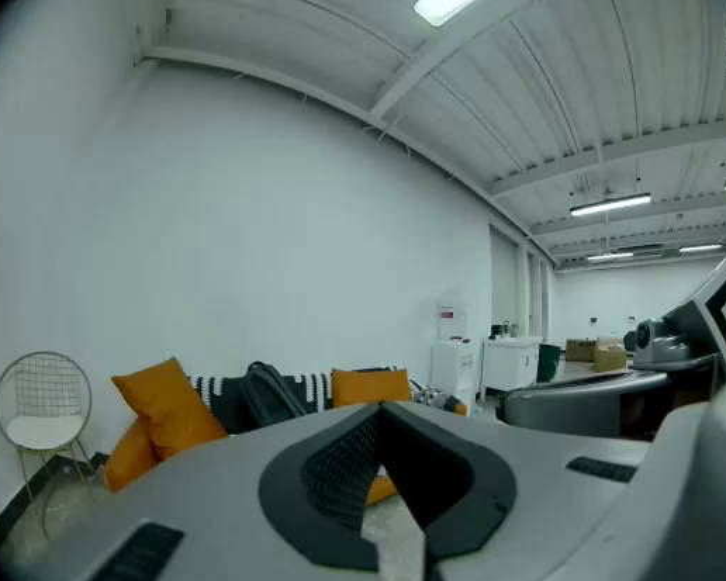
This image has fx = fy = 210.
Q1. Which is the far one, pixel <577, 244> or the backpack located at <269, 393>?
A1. Pixel <577, 244>.

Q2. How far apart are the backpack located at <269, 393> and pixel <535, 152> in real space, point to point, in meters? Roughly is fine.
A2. 3.39m.

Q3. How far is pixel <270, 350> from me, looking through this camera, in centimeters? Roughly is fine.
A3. 128cm.

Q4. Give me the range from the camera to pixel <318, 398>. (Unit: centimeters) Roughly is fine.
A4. 130cm.

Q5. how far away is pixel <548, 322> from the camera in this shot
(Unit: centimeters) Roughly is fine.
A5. 443cm.

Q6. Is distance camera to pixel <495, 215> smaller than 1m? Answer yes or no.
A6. No.

